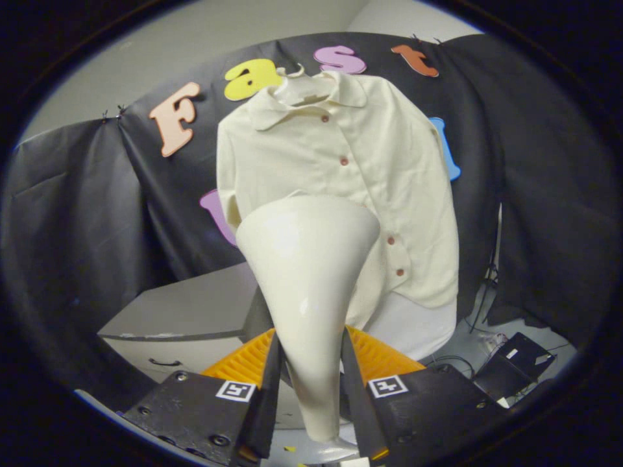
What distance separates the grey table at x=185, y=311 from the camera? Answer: 34.0 centimeters
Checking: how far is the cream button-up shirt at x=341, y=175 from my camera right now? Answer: 34.3 centimeters
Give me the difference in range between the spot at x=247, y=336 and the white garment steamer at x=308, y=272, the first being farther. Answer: 13.6 centimeters
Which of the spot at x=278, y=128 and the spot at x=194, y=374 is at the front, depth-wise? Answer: the spot at x=194, y=374
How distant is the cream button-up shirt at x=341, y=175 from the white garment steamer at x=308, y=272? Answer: 26.4 centimeters
